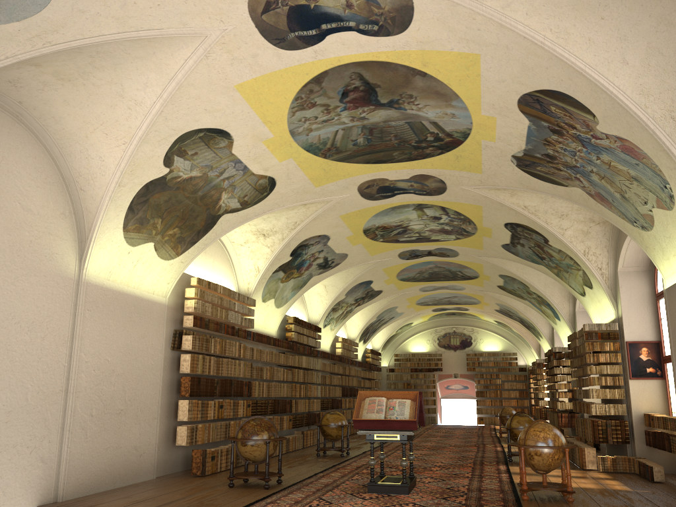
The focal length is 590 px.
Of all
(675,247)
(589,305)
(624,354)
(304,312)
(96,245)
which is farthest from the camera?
(304,312)

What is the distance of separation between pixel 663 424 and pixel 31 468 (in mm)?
13141

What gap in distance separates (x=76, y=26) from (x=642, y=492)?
1301 cm

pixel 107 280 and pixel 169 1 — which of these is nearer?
pixel 169 1

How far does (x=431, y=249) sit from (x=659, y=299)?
9.22m

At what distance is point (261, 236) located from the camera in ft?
58.1

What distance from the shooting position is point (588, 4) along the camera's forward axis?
776cm

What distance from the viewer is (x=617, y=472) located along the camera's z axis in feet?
49.0

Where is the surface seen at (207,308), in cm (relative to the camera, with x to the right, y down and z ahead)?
(-339, 113, 1520)

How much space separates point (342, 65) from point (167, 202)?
4.87 m

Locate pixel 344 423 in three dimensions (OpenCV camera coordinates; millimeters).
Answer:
(222, 5070, 18747)

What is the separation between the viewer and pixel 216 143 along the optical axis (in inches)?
464

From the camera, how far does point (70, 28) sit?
793 centimetres

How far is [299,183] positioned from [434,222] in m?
6.19

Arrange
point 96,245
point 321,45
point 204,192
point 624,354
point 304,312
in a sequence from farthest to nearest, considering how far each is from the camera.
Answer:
point 304,312 → point 624,354 → point 204,192 → point 96,245 → point 321,45

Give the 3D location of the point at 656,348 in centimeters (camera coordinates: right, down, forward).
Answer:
(838, 218, 1540)

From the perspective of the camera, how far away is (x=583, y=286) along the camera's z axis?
18148mm

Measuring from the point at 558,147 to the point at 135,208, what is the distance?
846 cm

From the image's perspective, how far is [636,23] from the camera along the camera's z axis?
310 inches

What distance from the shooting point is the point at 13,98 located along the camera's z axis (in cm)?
961

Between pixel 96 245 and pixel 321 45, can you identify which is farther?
pixel 96 245

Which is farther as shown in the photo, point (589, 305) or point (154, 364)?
point (589, 305)

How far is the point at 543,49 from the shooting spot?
28.2 ft
